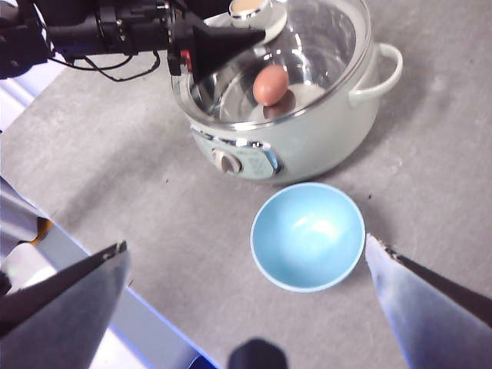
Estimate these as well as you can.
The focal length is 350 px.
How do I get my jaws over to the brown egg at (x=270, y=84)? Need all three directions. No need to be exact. 1in right, 1in up, 14in forward
